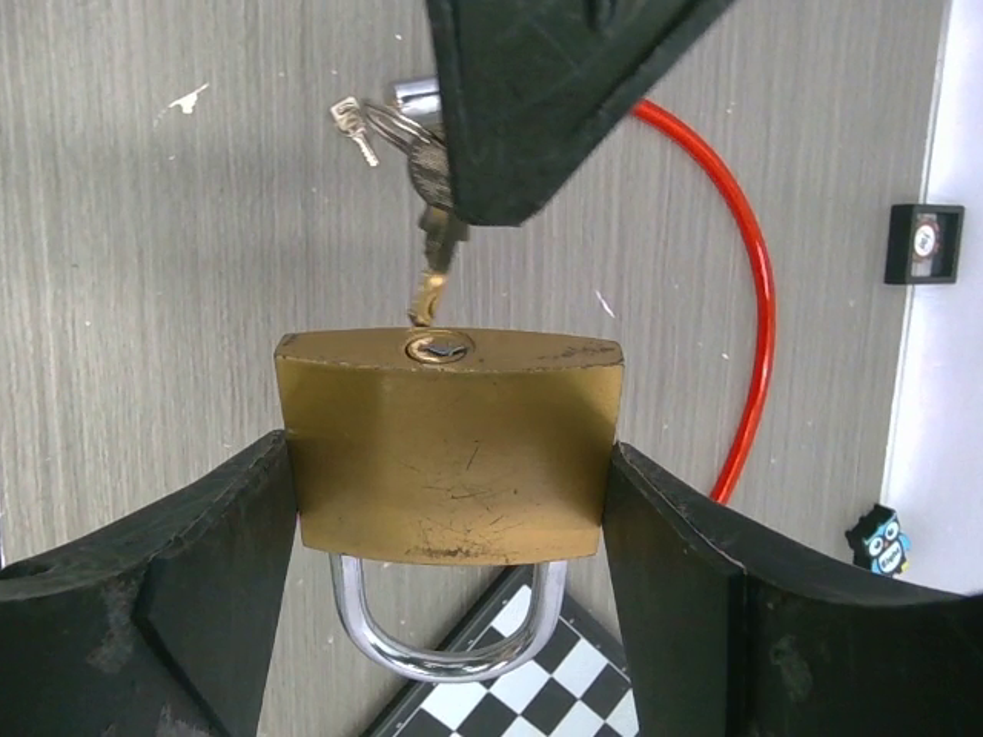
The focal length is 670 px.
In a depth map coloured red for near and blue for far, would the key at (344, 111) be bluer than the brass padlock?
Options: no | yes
yes
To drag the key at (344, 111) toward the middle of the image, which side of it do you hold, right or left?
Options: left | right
right
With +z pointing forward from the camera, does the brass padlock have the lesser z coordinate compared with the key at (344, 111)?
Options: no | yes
yes
